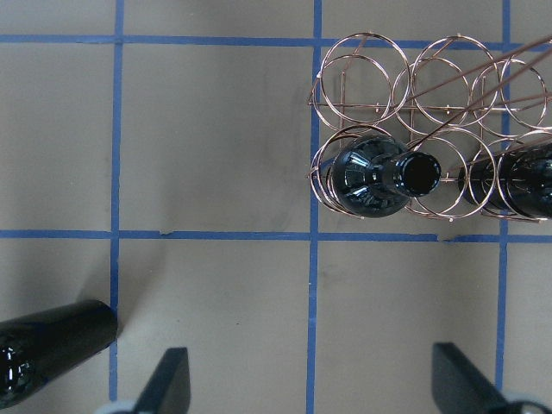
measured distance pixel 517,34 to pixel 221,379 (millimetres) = 563
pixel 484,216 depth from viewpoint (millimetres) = 492
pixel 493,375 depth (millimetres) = 496
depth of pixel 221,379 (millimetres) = 491
